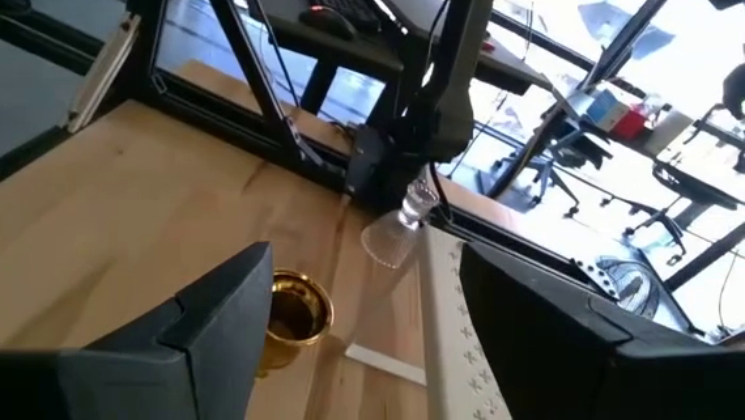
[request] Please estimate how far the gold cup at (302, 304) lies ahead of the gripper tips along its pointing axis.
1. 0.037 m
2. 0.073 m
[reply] 1. 0.037 m
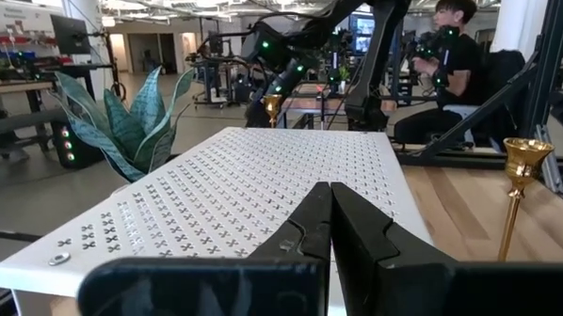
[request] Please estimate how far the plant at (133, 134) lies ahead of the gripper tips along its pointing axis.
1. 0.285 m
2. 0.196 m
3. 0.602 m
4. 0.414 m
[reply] 1. 0.285 m
